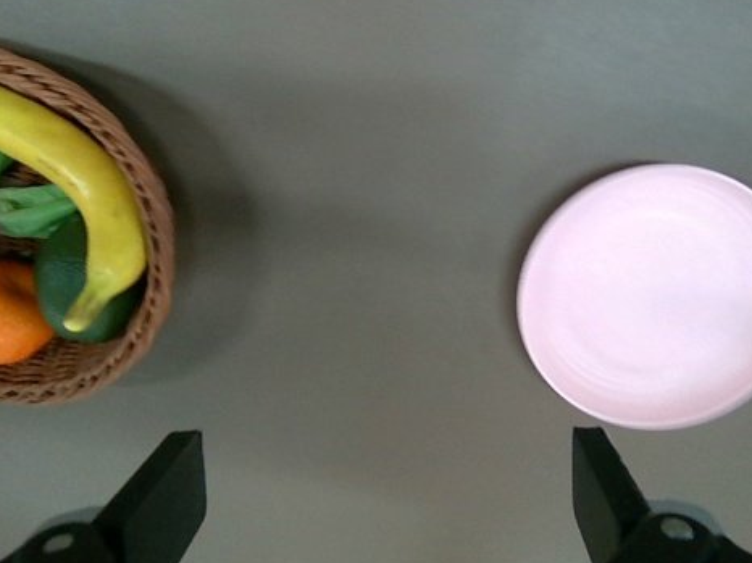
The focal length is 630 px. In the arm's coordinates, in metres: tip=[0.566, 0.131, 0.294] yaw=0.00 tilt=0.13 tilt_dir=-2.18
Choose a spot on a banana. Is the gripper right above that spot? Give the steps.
Banana: pixel (57, 170)
Spot straight below the gripper: (441, 203)
Gap right in the image ~ -0.243 m
Gap up in the image ~ 0.037 m
Image right, in the arm's axes = (cos(yaw), sin(yaw)) = (cos(0.00), sin(0.00)) = (1.000, 0.000)
Image up, in the arm's axes = (-sin(yaw), cos(yaw)) = (0.000, 1.000)
Move = gap right * image right + gap up * image up = -0.243 * (1.000, 0.000) + 0.037 * (0.000, 1.000) = (-0.243, 0.037) m
Goal = tip + move = (0.566, 0.131) + (-0.243, 0.037) = (0.323, 0.168) m
Length of the move = sqrt((-0.243)**2 + 0.037**2) = 0.246 m
Lined up (within 0.02 m)? 0.246 >= 0.02, so no
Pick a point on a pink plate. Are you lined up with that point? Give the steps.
Pink plate: pixel (662, 297)
Spot straight below the gripper: (441, 203)
Gap right in the image ~ 0.161 m
Gap up in the image ~ -0.071 m
Image right, in the arm's axes = (cos(yaw), sin(yaw)) = (cos(0.00), sin(0.00)) = (1.000, 0.000)
Image up, in the arm's axes = (-sin(yaw), cos(yaw)) = (0.000, 1.000)
Move = gap right * image right + gap up * image up = 0.161 * (1.000, 0.000) + (-0.071) * (0.000, 1.000) = (0.161, -0.071) m
Goal = tip + move = (0.566, 0.131) + (0.161, -0.071) = (0.727, 0.060) m
Length of the move = sqrt(0.161**2 + (-0.071)**2) = 0.176 m
Lined up (within 0.02 m)? 0.176 >= 0.02, so no
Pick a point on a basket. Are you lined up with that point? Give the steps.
Basket: pixel (144, 310)
Spot straight below the gripper: (441, 203)
Gap right in the image ~ -0.196 m
Gap up in the image ~ -0.058 m
Image right, in the arm's axes = (cos(yaw), sin(yaw)) = (cos(0.00), sin(0.00)) = (1.000, 0.000)
Image up, in the arm's axes = (-sin(yaw), cos(yaw)) = (0.000, 1.000)
Move = gap right * image right + gap up * image up = -0.196 * (1.000, 0.000) + (-0.058) * (0.000, 1.000) = (-0.196, -0.058) m
Goal = tip + move = (0.566, 0.131) + (-0.196, -0.058) = (0.370, 0.073) m
Length of the move = sqrt((-0.196)**2 + (-0.058)**2) = 0.204 m
Lined up (within 0.02 m)? 0.204 >= 0.02, so no
